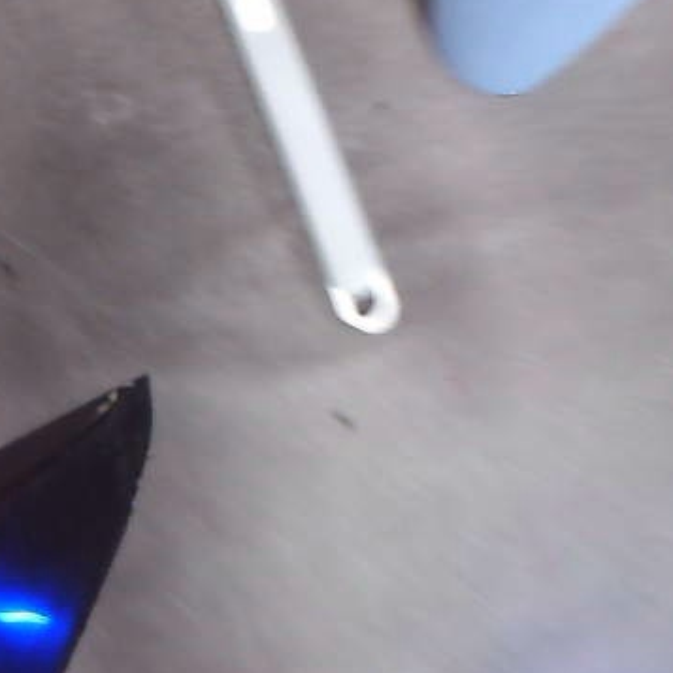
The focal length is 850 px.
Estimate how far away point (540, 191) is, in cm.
33.8
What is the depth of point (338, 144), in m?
0.328
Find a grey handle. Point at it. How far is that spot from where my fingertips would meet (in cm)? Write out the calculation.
Where the fingertips would meet: pixel (441, 404), depth: about 13.3 cm
Grey handle: pixel (362, 295), depth: about 30.9 cm
Ahead = object depth - fingertip depth = 30.9 - 13.3 = 17.6 cm
Right of the fingertips: about -2.9 cm
Down from the fingertips: about -0.4 cm
Total distance = sqrt(ahead^2 + right^2 + down^2) = sqrt(17.6^2 + (-2.9)^2 + (-0.4)^2) = 17.8 cm
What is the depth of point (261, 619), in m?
0.089
